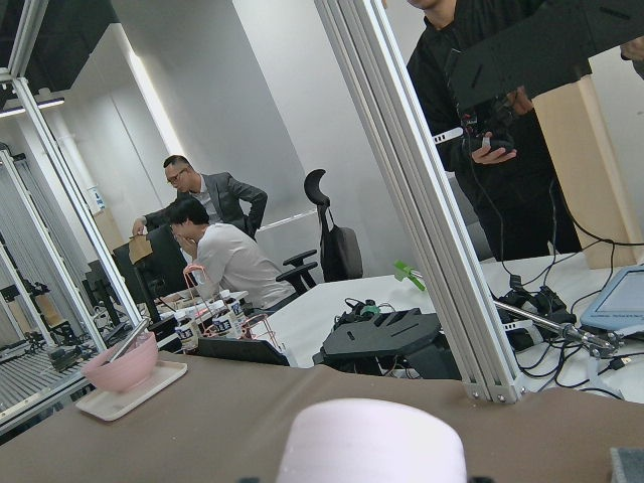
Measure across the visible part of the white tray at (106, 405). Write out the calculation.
Actual size ≈ 26.5 cm
Edge pixels: (88, 412), (186, 368)
Size in pixels = √((186 − 88)² + (412 − 368)²) = 107 px
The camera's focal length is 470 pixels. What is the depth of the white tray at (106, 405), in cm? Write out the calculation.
Depth = focal length × actual size / size in pixels = 470 × 26.5 / 107 = 116.4 cm
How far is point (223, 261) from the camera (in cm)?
251.3
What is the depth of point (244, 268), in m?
2.536
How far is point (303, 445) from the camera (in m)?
0.145
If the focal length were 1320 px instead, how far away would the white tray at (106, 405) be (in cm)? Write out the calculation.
Depth = focal length × actual size / size in pixels = 1320 × 26.5 / 107 = 326.9 cm
